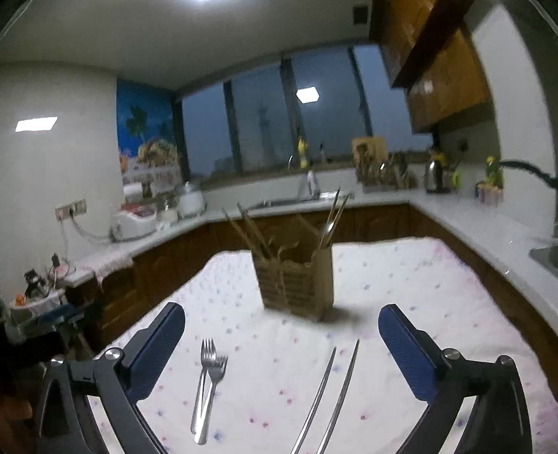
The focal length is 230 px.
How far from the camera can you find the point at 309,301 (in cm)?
41.0

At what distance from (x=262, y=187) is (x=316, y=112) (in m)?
0.89

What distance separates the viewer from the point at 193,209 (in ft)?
6.36

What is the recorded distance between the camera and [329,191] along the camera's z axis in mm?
1936

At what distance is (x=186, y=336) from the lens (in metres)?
0.41

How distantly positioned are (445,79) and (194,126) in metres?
2.43

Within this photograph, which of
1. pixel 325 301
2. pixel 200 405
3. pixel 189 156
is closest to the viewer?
pixel 200 405

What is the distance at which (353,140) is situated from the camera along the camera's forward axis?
1730 mm

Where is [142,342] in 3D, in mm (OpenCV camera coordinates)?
(-52, 43, 69)

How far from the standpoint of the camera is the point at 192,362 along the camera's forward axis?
0.33 metres

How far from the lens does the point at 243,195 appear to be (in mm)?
2189

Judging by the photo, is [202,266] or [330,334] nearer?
[330,334]

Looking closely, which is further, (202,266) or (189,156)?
(189,156)

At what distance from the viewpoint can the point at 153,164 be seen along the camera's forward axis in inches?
80.43

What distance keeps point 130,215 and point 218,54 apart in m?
1.63

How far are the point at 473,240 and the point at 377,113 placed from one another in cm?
176.2

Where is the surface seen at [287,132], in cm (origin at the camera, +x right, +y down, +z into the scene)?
(8.3, -90.8, 211.5)

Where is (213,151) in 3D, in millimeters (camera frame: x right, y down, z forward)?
(-708, -819, 2374)

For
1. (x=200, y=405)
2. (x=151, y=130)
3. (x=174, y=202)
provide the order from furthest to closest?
1. (x=151, y=130)
2. (x=174, y=202)
3. (x=200, y=405)

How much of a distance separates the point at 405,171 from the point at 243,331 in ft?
5.49

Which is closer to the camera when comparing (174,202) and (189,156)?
(174,202)

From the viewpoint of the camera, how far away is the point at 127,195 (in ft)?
5.28

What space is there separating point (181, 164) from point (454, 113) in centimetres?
258.7
